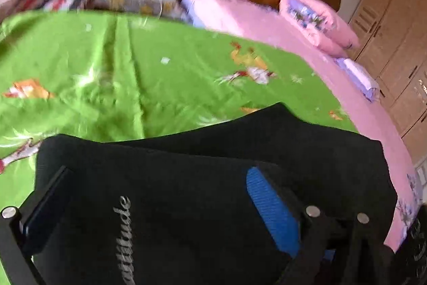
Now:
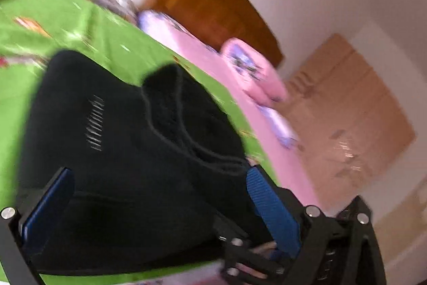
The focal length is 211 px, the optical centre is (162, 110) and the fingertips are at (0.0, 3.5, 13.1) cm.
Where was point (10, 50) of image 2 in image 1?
[1, 145]
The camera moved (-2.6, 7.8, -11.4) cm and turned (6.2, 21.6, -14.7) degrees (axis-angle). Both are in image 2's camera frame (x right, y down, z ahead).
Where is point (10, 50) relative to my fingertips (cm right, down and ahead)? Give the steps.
Match in image 1: (1, 145)
Lens distortion: noticeable, but triangulation still works here
Corrected for the turn = (1, 145) rotated by (-6.2, -21.6, 14.7) degrees = (-205, 114)
Disparity in x = -205 - 10 = -215 px
Pixels from centre = -205 - 162 = -367 px
Depth = (focal length * move right - pixels from centre * move ahead) / disparity = (211 * (-2.6) - (-367) * (-11.4)) / (-215) = (-548.6 - 4183.8) / (-215) = -4732.4 / (-215) = 22.0 cm
Right of the camera ≈ -20.4 cm
Down from the camera ≈ -8.1 cm
From the fingertips = (right, down, depth) - fingertips = (-20.4, -8.1, 22.0) - (0.0, 3.5, 13.1) = (-20.4, -11.6, 8.9) cm
Is that point where the fingertips would close? no
